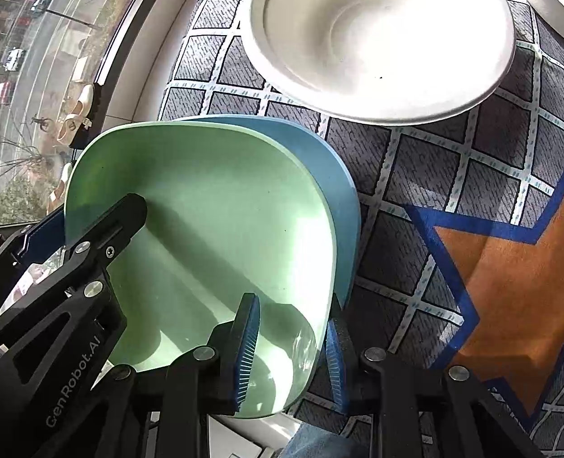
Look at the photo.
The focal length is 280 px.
Question: Estimate how far from the lens the spot at pixel <373, 179> is. Tell me briefly.
Answer: About 14.2 centimetres from the camera.

Question: depth from camera for the spot at pixel <214, 47>
Tell me briefly.
Answer: 17.7 centimetres, roughly.

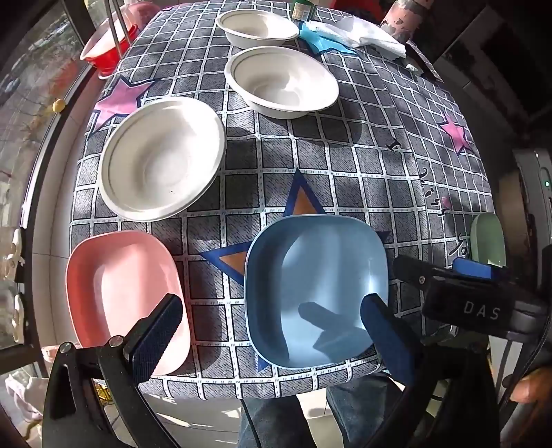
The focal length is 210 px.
Question: Estimate how far from the lens the spot at pixel <265, 189> is. Tell me briefly.
Answer: About 28.0 centimetres from the camera.

Question: depth from camera for the spot at pixel <256, 273>
Tell me briefly.
Answer: 22.1 centimetres, roughly.

